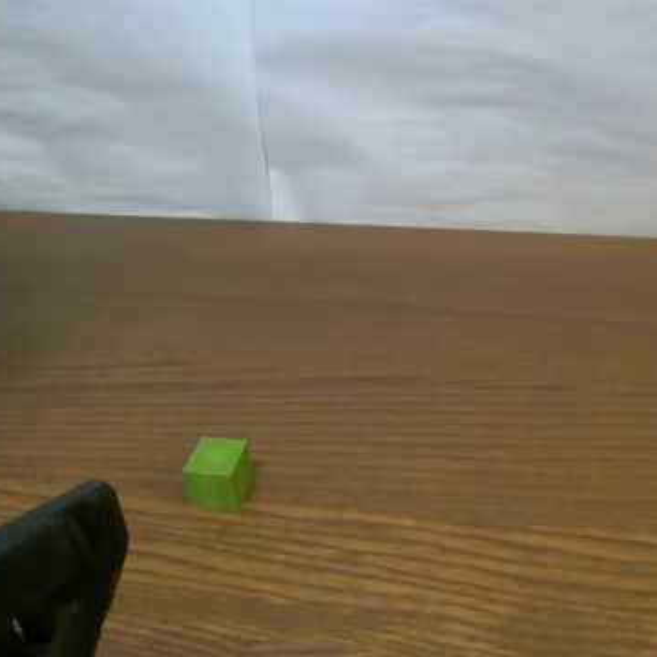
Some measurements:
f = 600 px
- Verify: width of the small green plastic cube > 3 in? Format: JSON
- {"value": false}
